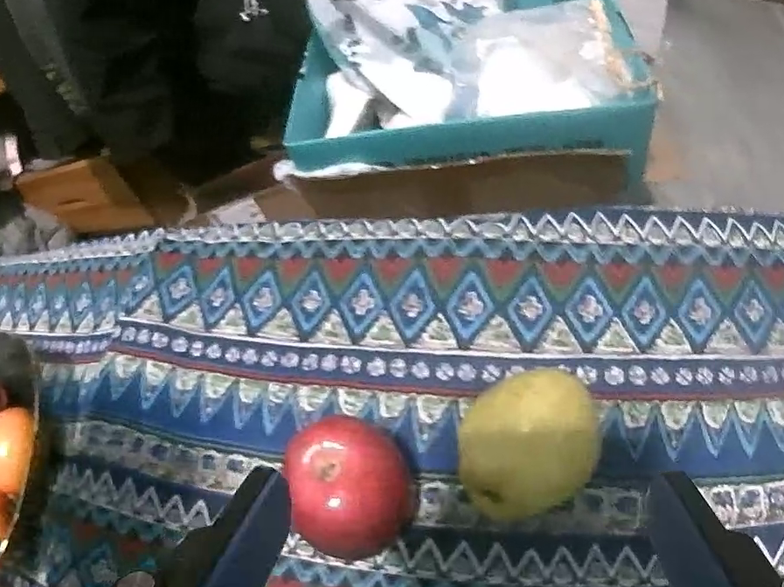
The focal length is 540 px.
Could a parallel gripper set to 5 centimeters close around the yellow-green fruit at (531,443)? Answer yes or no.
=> No
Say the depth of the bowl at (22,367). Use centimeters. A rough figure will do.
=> 34 centimeters
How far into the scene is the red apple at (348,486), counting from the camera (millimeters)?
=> 245 millimeters
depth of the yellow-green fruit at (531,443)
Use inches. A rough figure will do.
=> 10 inches
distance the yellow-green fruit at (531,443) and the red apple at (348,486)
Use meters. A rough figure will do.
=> 0.09 meters
